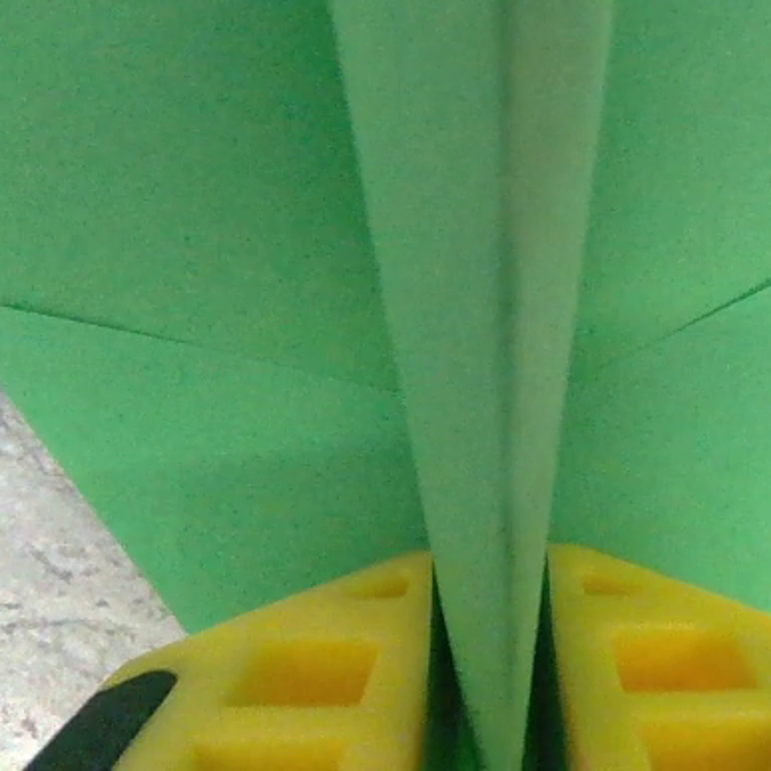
Gripper-frame vertical error to the pointed paper plane seen at (192,174)? A rough figure will do. 5 centimetres up.
Does reaching the pointed paper plane seen at (192,174) mean moving the hand left or right? For the pointed paper plane seen at (192,174), it's left.
